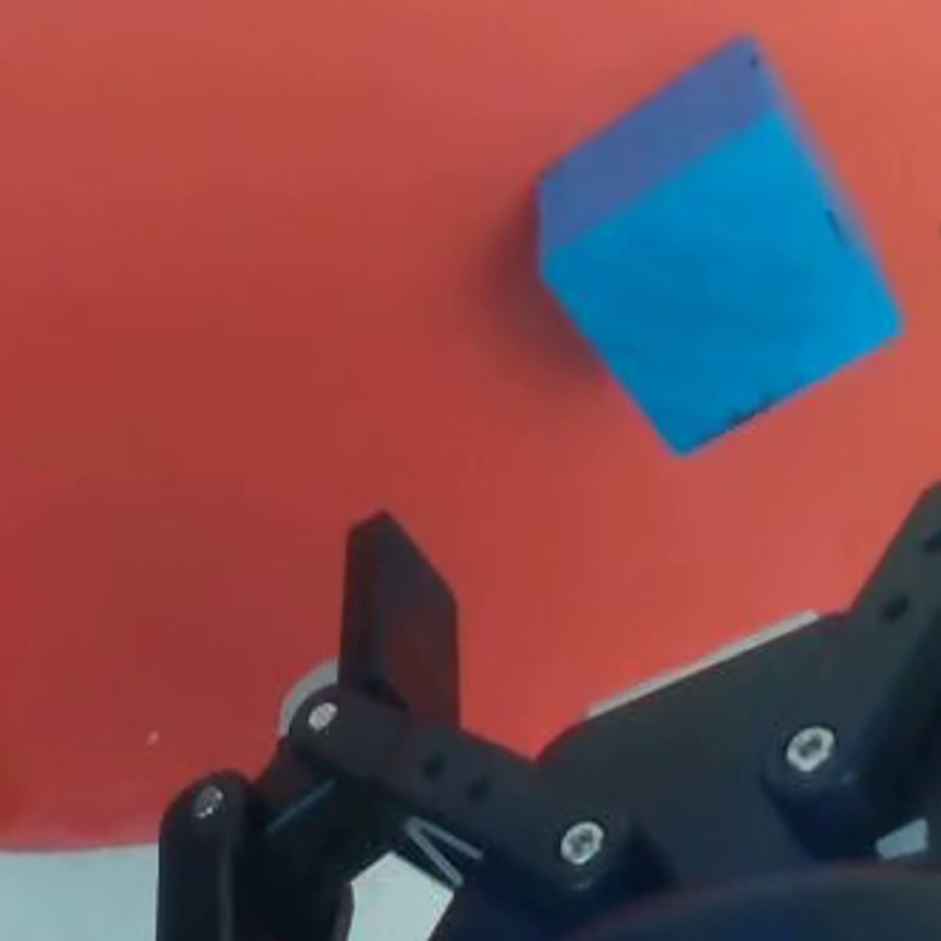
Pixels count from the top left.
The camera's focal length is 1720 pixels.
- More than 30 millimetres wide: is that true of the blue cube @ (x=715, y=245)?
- Yep.
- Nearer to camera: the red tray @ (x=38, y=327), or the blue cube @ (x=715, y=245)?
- The blue cube.
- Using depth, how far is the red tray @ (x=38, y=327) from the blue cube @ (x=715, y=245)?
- 153 millimetres.
